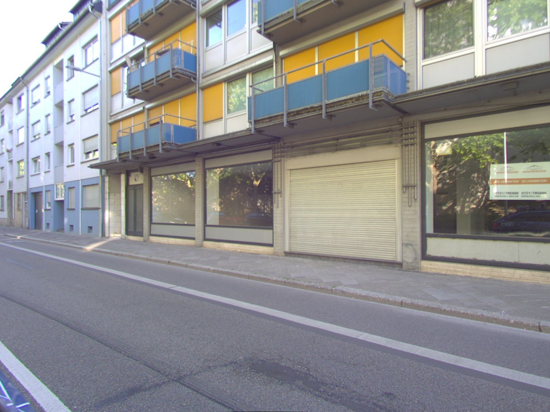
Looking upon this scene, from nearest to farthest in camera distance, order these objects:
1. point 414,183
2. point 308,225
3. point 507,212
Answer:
point 414,183 → point 308,225 → point 507,212

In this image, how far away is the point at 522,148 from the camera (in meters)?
11.3

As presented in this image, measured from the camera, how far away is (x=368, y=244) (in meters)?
8.75

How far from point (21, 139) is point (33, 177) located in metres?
5.68

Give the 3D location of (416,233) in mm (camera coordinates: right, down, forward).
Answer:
(3226, 605, 7902)

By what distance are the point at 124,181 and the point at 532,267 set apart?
16.4 metres

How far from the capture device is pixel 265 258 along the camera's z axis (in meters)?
10.3

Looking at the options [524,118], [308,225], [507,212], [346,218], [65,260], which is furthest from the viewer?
[507,212]

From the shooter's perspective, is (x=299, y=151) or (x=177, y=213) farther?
(x=177, y=213)

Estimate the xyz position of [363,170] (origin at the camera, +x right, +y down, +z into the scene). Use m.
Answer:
(2.29, -0.88, 8.88)

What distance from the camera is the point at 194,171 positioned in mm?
13575

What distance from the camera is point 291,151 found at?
10.3 m

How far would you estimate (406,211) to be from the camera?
806 centimetres

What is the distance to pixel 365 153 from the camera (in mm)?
8802

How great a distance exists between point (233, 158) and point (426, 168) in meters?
6.47

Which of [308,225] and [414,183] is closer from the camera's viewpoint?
[414,183]

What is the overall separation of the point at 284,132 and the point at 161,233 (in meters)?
8.11

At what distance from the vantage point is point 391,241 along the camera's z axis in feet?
27.5

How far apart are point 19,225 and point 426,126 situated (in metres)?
34.8

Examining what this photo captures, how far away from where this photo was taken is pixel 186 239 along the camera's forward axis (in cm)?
1386

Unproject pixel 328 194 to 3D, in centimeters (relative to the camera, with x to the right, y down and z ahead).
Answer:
(148, -30, 954)

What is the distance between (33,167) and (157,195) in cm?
1919

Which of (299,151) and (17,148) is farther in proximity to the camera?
(17,148)
